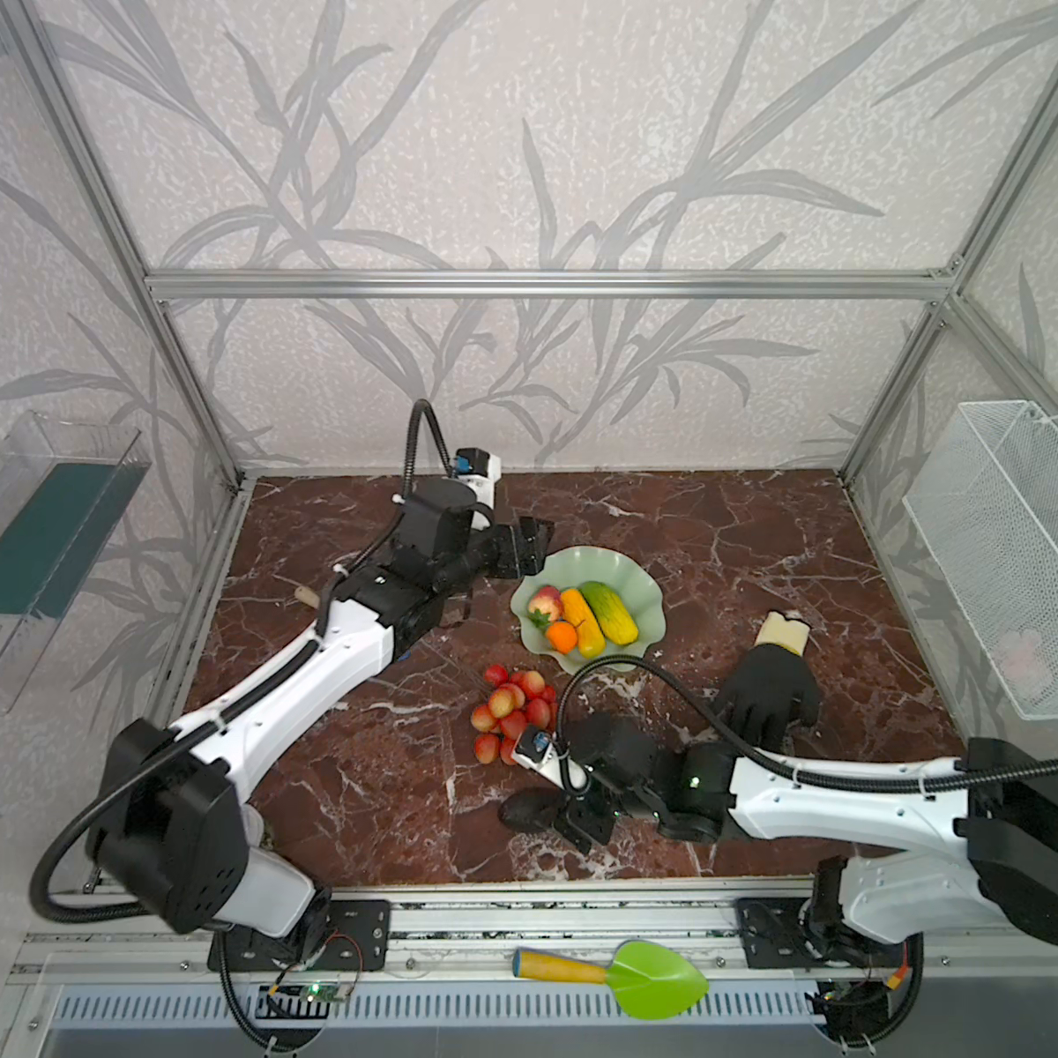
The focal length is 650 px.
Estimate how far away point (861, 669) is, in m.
0.983
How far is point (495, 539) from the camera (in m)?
0.719
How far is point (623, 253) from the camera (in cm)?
95.6
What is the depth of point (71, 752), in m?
0.836
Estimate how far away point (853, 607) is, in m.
1.057
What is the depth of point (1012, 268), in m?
0.887
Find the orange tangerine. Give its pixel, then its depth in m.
(561, 636), 0.975 m
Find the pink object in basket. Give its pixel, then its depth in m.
(1024, 662), 0.748 m
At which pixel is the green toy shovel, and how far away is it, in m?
(648, 980), 0.725 m
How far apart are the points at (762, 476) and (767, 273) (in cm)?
39.9
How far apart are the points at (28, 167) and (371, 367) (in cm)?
49.2
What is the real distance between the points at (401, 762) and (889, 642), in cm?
76.6
